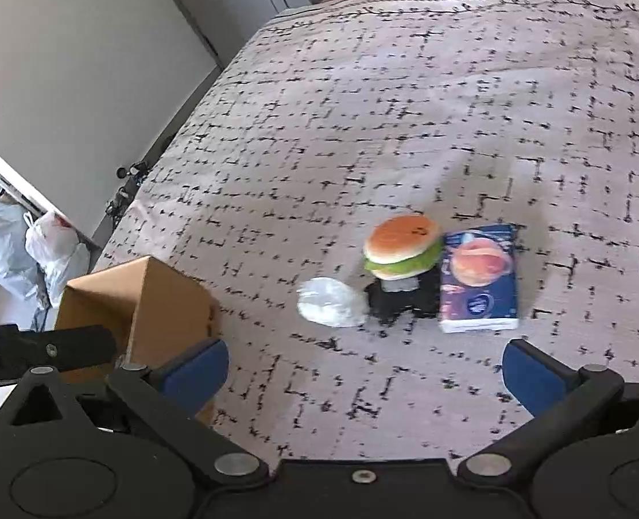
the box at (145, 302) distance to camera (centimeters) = 32.2
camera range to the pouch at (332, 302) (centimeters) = 29.7
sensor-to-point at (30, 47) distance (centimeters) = 106.0
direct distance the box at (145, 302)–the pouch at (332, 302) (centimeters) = 15.0
